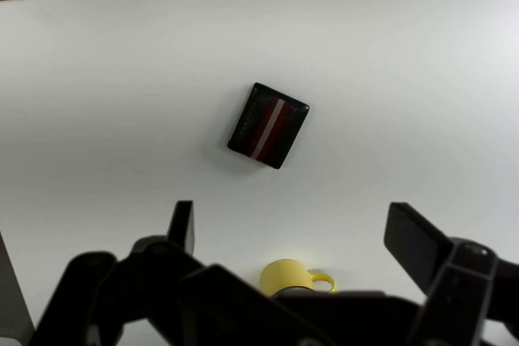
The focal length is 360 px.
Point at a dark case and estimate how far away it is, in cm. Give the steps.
Pixel: (273, 115)
Edge pixels: (254, 158), (283, 93)
Apparent size = sqrt((283 - 254)^2 + (158 - 93)^2) = 71 px
Actual size: about 10.4 cm
Depth = focal length * actual size / apparent size = 360 * 10.4 / 71 = 52.7 cm
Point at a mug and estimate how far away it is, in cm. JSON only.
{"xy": [287, 274], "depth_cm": 59.0}
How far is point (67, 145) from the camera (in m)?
0.55
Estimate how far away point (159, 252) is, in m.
0.11
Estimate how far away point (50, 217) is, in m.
0.59
